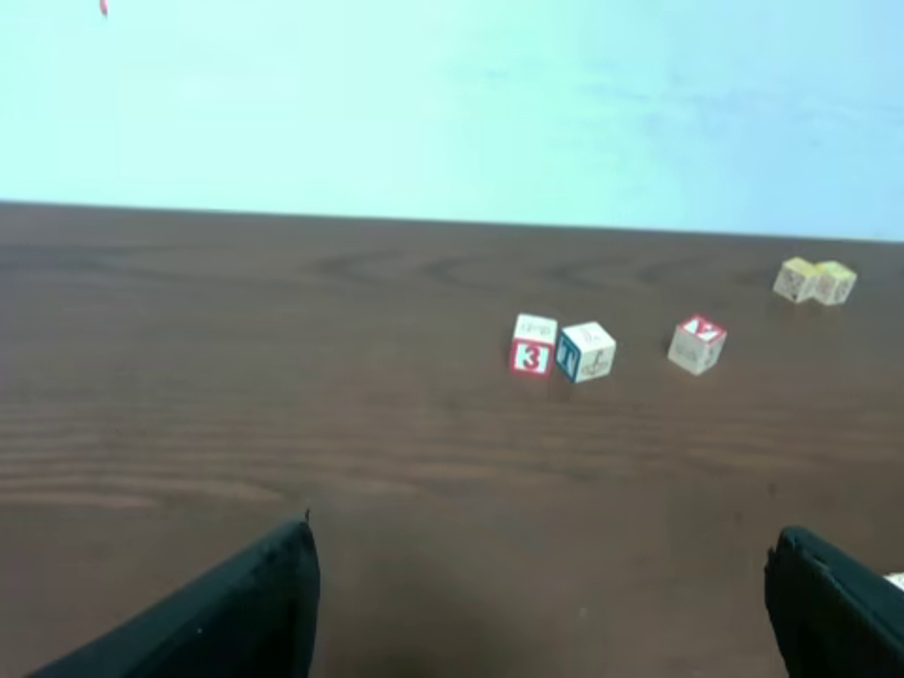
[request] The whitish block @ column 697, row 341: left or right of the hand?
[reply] right
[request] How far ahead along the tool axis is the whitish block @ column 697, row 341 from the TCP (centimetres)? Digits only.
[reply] 33.6
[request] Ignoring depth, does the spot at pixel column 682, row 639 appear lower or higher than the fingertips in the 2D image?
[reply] lower
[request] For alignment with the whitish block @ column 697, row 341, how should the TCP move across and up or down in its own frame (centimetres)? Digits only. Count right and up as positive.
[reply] 11.3, -12.8
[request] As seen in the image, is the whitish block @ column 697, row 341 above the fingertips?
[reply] yes
